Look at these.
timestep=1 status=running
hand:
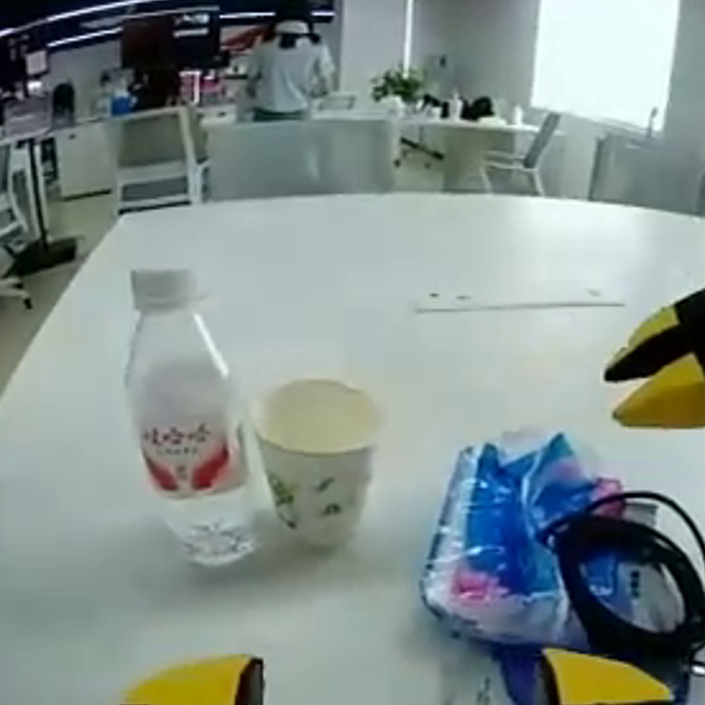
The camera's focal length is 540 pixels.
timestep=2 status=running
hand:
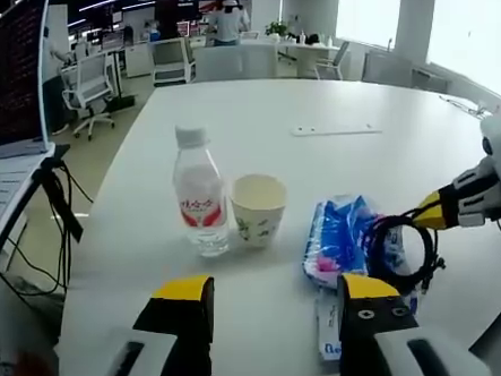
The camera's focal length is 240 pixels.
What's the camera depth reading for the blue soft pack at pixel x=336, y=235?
Close to 30.2 cm.
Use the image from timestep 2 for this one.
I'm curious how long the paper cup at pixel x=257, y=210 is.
9.6 cm, roughly.
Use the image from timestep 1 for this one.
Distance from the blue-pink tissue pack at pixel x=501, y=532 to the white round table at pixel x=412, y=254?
~55.8 cm
